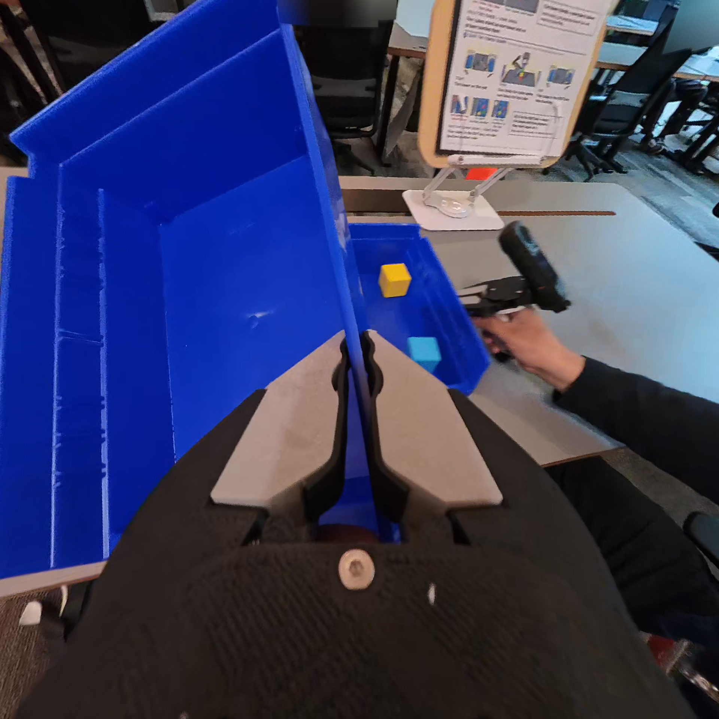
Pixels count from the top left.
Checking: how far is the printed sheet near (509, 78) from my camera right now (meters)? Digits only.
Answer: 0.524
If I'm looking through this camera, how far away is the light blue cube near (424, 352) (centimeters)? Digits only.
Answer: 41.0
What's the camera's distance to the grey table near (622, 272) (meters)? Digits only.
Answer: 0.689
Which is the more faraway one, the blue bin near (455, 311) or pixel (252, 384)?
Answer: blue bin near (455, 311)
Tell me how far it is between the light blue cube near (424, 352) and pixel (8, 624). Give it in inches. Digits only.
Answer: 49.5
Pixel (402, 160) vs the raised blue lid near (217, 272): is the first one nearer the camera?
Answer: no
